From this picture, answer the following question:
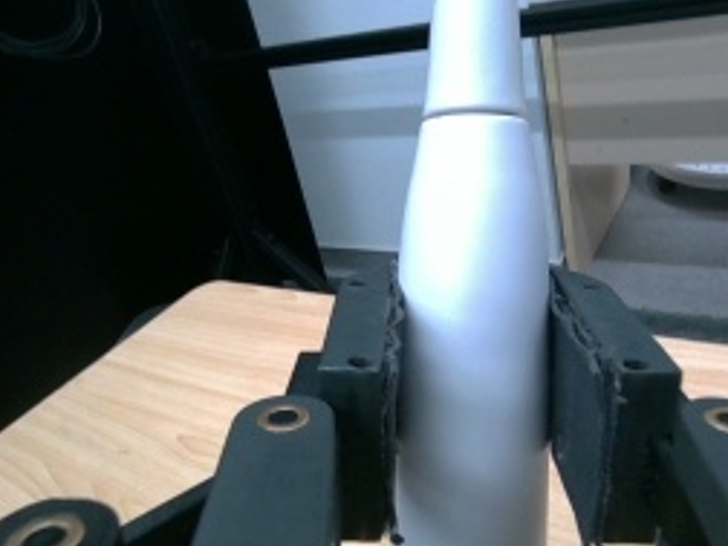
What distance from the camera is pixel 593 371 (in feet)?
0.250

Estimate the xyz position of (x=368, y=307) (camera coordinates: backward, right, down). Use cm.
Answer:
(-9.1, 0.1, 0.5)

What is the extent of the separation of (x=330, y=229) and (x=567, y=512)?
1.636 metres

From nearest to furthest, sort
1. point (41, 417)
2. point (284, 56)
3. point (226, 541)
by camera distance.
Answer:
1. point (226, 541)
2. point (41, 417)
3. point (284, 56)

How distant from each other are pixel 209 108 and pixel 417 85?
0.493 metres

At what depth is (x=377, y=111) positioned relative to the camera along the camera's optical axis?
1.603 meters

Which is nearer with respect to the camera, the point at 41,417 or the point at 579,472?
the point at 579,472

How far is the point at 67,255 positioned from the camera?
1179mm

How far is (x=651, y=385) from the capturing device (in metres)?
0.071

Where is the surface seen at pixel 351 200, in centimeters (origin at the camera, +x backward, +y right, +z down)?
(-180.6, -3.3, -20.6)

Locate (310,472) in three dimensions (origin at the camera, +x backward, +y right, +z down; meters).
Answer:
(-0.063, -0.005, 0.020)

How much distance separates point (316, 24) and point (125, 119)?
1.807 feet

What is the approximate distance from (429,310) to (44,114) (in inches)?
46.95

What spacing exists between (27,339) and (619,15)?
1.090 m

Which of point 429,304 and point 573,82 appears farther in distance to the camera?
point 573,82

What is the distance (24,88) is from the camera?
108.1cm

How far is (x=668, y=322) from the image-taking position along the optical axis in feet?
4.286

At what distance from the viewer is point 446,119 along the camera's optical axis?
9.8 cm

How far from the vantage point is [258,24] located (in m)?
1.635

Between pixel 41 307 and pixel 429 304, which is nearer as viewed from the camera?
pixel 429 304

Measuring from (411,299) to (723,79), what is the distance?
4.208 ft

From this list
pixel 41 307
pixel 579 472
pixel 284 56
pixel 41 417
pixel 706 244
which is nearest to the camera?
pixel 579 472

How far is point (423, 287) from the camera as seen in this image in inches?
3.73
